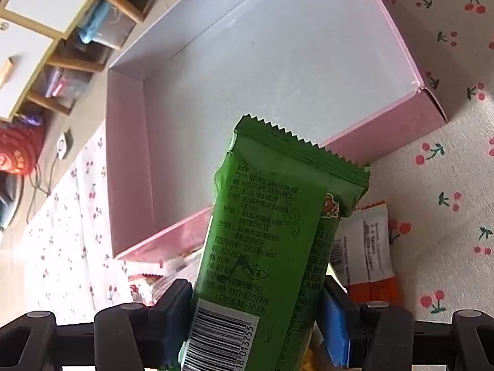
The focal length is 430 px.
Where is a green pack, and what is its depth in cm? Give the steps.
Position in the image: (274, 247)
Edge pixels: (203, 252), (321, 291)
Size in the image = √((321 − 203)² + (291 − 252)²) = 124 px
True size ≈ 3.6 cm
Distance from the camera = focal length × true size / size in the image = 430 × 3.6 / 124 = 12.5 cm
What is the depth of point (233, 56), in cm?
33.6
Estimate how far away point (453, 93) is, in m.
0.21
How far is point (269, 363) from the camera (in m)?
0.12
